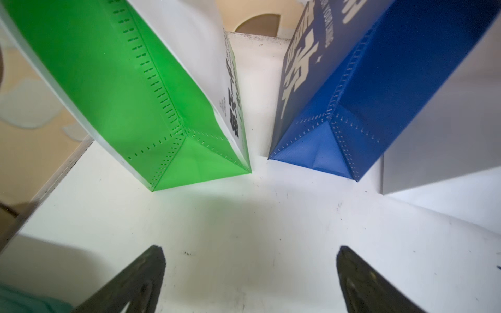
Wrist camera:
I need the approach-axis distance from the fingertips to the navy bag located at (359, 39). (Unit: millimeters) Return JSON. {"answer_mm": 54}
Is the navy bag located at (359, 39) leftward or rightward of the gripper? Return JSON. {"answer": "right"}
